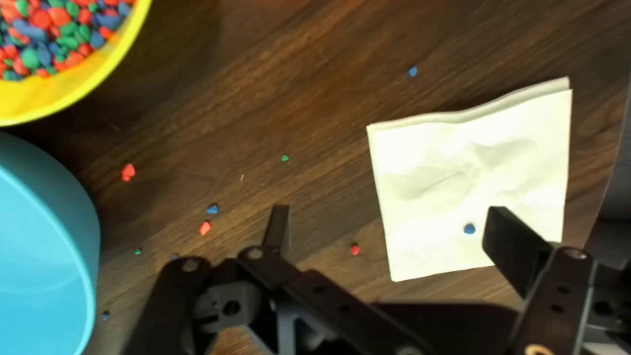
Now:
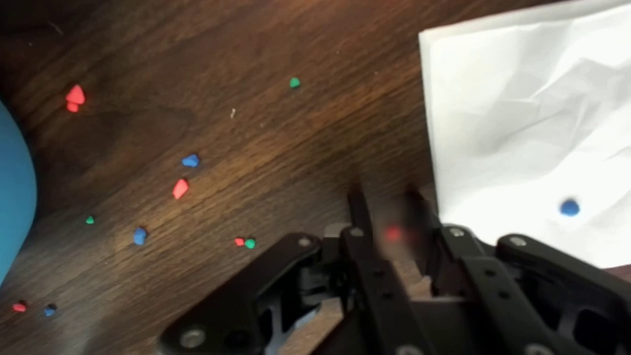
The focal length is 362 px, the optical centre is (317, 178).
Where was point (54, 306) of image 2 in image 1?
[108, 312]
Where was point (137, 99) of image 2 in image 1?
[173, 170]
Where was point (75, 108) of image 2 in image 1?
[127, 178]
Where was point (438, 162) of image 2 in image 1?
[383, 204]
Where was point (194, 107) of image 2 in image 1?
[215, 174]
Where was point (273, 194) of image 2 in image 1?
hidden
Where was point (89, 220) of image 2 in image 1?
[137, 251]
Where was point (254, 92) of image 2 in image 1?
[257, 164]
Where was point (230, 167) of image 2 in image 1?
[240, 212]
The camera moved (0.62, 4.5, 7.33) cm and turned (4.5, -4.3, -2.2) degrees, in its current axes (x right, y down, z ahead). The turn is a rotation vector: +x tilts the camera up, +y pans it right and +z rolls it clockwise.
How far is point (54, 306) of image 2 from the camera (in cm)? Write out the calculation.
In image 1: (108, 312)
Lens distortion: small
Corrected for the turn = (108, 312) rotated by (-4.5, 4.3, 2.2) degrees = (132, 331)
Parallax in x = 132 − 54 = 78 px
Pixels from centre = 132 − 317 = -185 px
Depth = (focal length × move right − pixels from centre × move ahead) / parallax = (362 × 0.62 − (-185) × 7.33) / 78 = (224.44 − (-1356.05)) / 78 = 1580.49 / 78 = 20.3 cm
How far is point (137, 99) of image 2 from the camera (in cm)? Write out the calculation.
In image 1: (173, 170)
Lens distortion: small
Corrected for the turn = (173, 170) rotated by (-4.5, 4.3, 2.2) degrees = (203, 193)
Parallax in y = 193 − 99 = 94 px
Pixels from centre = 193 − 178 = 15 px
Depth = (focal length × move down − pixels from centre × move ahead) / parallax = (362 × 4.5 − 15 × 7.33) / 94 = (1629 − 109.95) / 94 = 1519.05 / 94 = 16.2 cm
